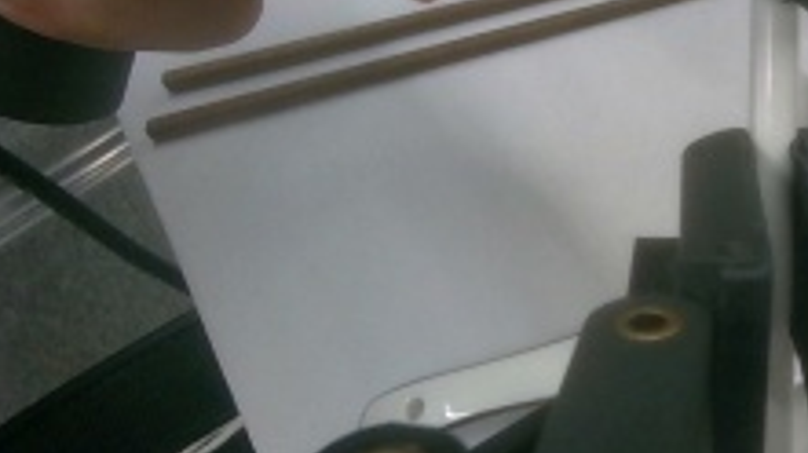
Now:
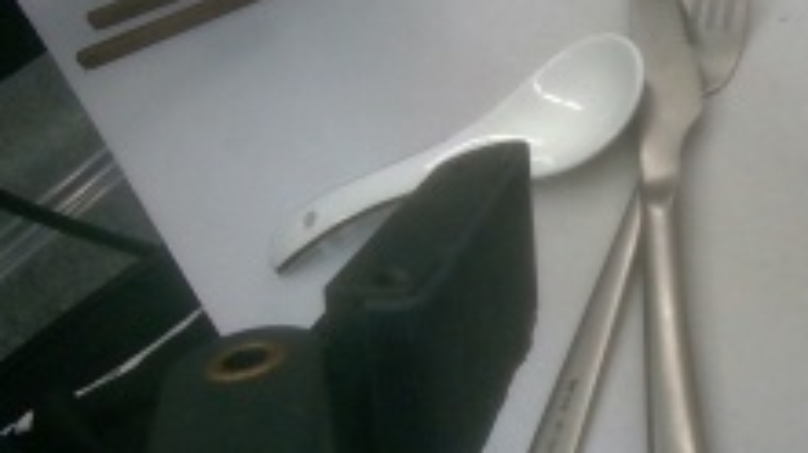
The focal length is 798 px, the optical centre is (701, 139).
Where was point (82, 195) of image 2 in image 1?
[99, 166]
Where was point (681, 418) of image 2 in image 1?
out of view
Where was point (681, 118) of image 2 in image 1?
out of view
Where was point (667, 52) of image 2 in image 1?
out of view
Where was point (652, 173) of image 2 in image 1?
out of view
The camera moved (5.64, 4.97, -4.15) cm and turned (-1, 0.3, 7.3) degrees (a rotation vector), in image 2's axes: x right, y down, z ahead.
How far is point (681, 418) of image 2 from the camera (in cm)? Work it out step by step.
Same point in image 1: out of view, so can't triangulate
Estimated depth ≈ 19.8 cm
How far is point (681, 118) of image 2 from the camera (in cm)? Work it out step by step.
Same point in image 1: out of view, so can't triangulate
Estimated depth ≈ 24.3 cm
